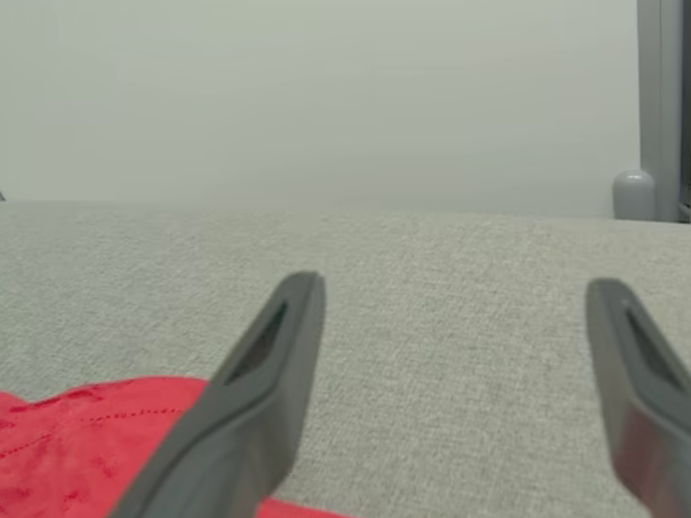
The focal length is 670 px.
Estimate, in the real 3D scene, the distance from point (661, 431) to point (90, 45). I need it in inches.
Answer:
~33.5 in
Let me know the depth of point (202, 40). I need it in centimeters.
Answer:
~72.5 cm
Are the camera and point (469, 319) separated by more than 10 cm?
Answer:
yep
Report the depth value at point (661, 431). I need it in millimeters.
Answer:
~73 mm
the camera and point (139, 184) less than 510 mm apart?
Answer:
nope
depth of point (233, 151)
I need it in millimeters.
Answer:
~803 mm
